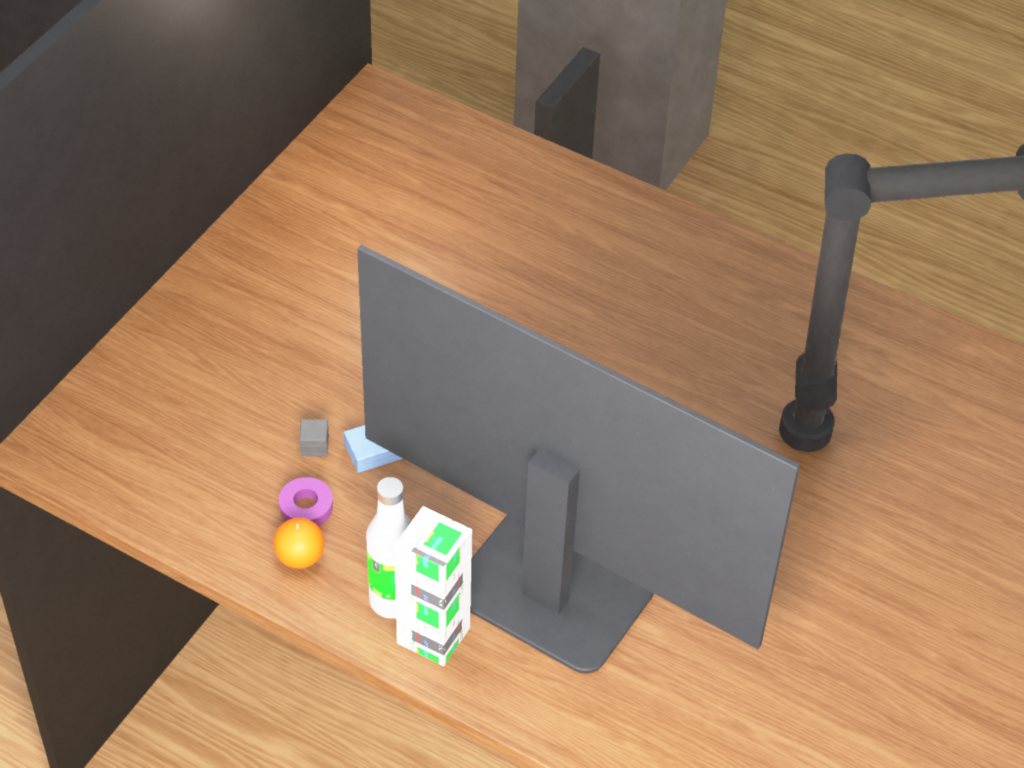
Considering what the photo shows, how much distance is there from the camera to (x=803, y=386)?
272.3 centimetres

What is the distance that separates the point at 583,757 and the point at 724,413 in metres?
0.568

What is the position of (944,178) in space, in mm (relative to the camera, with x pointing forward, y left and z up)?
(2497, -511, 243)

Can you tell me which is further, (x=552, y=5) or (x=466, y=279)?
(x=552, y=5)

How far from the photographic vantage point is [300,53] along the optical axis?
307.7 centimetres

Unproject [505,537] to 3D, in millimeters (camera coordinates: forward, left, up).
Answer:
(2704, 8, -196)

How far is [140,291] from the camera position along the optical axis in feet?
9.688

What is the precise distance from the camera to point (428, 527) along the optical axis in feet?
8.085

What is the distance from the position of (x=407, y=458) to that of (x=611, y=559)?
297 mm

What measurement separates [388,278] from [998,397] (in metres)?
0.951

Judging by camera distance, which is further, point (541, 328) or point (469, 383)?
point (541, 328)

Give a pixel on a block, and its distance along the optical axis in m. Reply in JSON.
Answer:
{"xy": [314, 437], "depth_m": 2.767}

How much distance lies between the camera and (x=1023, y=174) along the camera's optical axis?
2.527m

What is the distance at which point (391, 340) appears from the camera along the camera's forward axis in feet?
8.150

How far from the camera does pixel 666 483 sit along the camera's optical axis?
236.2 cm

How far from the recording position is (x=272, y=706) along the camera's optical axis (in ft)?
11.591

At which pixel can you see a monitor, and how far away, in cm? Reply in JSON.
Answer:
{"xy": [570, 473], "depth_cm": 243.3}

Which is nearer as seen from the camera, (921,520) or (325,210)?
(921,520)

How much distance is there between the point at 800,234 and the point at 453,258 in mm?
1413
